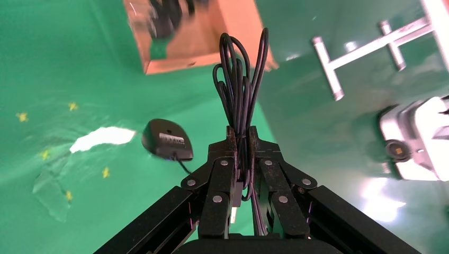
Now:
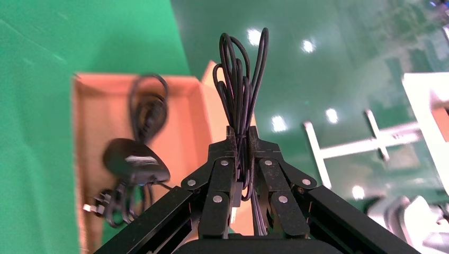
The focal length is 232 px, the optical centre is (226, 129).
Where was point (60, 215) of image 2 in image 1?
[118, 43]
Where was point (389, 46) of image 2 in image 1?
out of view
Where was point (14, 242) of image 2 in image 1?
[96, 57]
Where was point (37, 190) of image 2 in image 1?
[99, 26]
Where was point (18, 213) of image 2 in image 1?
[92, 40]
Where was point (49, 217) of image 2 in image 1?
[112, 44]
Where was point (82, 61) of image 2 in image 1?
out of view
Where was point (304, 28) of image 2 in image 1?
out of view
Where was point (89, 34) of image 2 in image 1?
out of view
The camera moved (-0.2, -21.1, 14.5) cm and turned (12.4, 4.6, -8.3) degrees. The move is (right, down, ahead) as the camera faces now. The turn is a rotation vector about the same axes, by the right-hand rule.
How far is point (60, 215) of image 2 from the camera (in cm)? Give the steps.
Same point in image 1: (118, 43)
Lens distortion: small
Without the rotation = (118, 43) rotated by (-12.4, -4.6, 8.3) degrees = (112, 79)
Parallax in y = 79 - 215 = -136 px
Pixels from centre = 79 - 129 = -50 px
Depth = (focal length * move down - pixels from centre * move ahead) / parallax = (232 * (-21.1) - (-50) * 14.5) / (-136) = (-4895.2 - (-725)) / (-136) = -4170.2 / (-136) = 30.7 cm
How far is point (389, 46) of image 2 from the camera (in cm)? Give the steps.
Same point in image 1: out of view, so can't triangulate
Estimated depth ~ 107.7 cm
